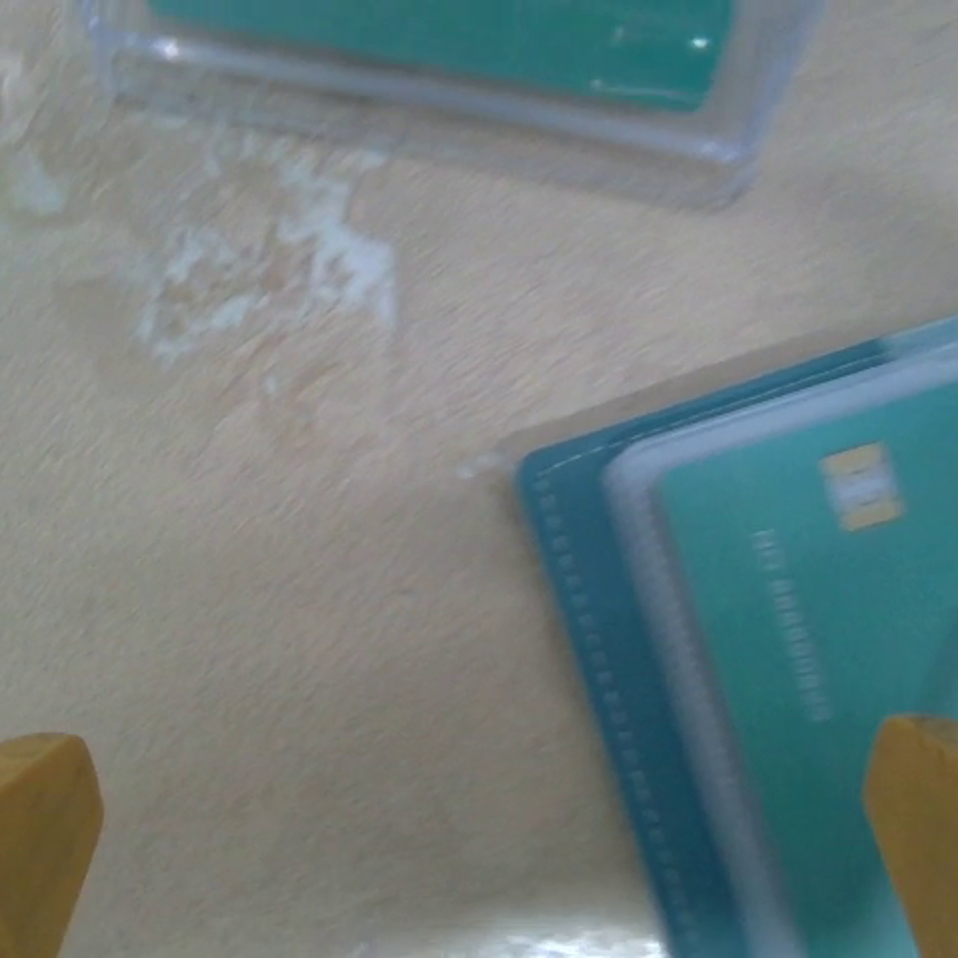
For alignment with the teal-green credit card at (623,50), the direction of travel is right.
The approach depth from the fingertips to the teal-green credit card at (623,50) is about 62 millimetres.
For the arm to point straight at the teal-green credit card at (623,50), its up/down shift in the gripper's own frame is 78 millimetres up.
